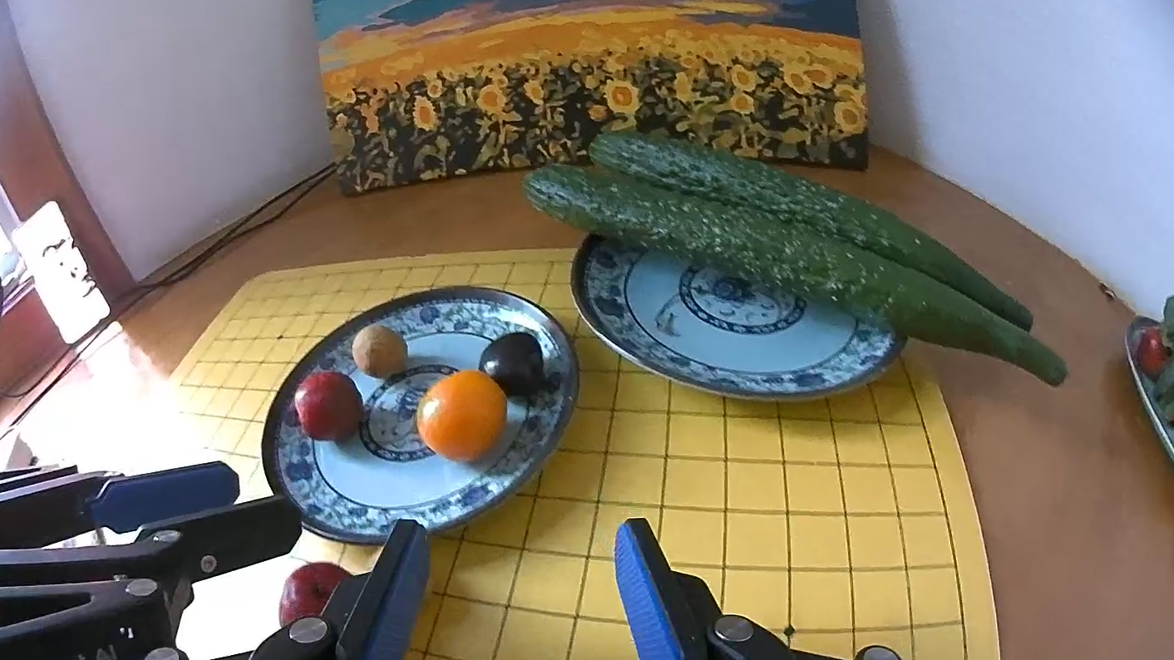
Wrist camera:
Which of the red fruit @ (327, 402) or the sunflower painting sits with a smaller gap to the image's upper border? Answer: the sunflower painting
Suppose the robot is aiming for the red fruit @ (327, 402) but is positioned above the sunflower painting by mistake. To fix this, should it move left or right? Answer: left
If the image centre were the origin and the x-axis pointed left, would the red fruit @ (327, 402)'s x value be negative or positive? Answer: positive
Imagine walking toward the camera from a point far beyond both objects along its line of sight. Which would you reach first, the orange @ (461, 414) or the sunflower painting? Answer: the sunflower painting
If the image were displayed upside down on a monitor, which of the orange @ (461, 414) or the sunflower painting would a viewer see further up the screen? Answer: the orange
